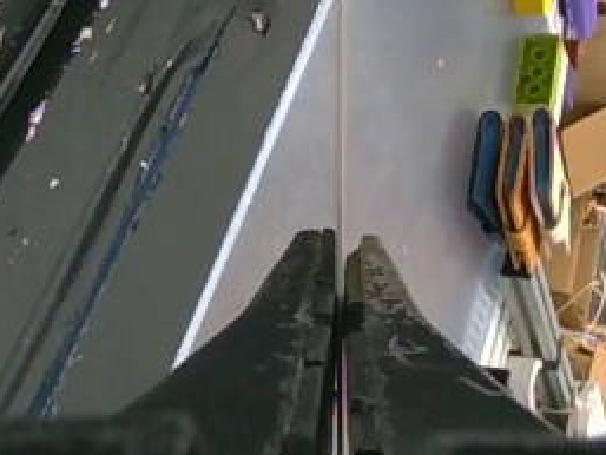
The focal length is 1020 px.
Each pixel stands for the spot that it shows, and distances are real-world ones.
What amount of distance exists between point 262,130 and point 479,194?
31.4 cm

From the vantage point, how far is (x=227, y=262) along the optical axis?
1.406 ft

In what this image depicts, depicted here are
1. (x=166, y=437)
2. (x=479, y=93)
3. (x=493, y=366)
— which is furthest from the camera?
(x=493, y=366)

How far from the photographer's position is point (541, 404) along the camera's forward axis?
962 mm

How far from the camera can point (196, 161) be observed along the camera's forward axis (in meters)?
0.402

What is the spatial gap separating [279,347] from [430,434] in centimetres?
2.4

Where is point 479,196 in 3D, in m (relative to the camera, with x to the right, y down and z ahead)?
(0.127, -0.023, 0.724)

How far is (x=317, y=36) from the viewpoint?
48.6 cm

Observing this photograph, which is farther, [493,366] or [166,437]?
[493,366]

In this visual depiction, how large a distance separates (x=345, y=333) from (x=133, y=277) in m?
0.273

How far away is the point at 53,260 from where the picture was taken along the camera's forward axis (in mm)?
334

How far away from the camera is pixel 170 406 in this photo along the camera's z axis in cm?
8.3

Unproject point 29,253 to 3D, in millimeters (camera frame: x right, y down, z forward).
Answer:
(-85, 7, 325)

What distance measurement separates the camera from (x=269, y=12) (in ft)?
1.447

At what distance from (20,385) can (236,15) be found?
6.93 inches

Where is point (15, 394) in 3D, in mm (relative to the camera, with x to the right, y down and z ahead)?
(-88, 51, 324)

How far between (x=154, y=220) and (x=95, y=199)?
0.034 m

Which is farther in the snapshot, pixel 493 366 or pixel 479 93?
pixel 493 366

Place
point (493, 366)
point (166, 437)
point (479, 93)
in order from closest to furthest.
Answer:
point (166, 437)
point (479, 93)
point (493, 366)

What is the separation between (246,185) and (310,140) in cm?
6.2

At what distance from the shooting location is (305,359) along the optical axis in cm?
9.5

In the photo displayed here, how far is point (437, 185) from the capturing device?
0.666 meters
